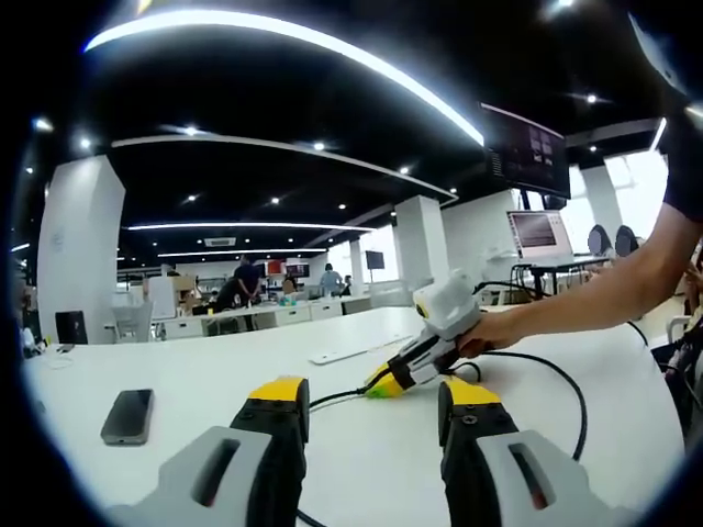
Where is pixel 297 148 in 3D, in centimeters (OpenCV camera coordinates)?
(-88.3, -147.7, 242.6)

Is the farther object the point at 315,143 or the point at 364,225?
the point at 364,225

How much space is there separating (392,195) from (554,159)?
445.6 centimetres

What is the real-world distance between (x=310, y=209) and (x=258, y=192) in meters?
1.43

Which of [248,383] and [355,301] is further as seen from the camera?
[355,301]

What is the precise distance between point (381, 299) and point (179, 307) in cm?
219.5

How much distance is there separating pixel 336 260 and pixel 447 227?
291.6 centimetres

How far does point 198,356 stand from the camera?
489mm

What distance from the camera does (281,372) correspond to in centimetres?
40.2

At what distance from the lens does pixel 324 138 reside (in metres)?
2.76

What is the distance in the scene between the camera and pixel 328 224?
226.07 inches

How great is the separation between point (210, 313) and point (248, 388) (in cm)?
210.6

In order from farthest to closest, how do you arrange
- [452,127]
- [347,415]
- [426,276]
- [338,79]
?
[426,276], [452,127], [338,79], [347,415]

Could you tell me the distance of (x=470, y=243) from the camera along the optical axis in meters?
5.06

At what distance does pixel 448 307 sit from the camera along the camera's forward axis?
270 mm

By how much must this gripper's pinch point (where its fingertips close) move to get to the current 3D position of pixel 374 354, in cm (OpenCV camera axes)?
(1.1, 13.4, 36.8)

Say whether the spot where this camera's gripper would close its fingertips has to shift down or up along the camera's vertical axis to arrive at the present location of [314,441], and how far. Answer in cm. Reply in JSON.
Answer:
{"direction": "down", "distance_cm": 12.5}

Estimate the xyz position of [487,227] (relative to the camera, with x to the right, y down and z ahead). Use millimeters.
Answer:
(2634, -974, 4701)

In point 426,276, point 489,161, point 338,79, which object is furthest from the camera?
point 426,276

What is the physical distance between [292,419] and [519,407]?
240 millimetres

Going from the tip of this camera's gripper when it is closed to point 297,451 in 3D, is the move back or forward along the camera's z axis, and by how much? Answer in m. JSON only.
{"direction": "back", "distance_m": 0.061}

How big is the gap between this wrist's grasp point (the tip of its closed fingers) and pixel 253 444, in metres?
0.08

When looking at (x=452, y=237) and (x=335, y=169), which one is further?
(x=452, y=237)

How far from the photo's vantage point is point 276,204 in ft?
14.81

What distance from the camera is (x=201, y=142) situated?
6.979 feet

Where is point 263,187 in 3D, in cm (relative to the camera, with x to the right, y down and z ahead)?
(-196.7, -154.0, 374.1)

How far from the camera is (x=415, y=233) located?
456.8 centimetres
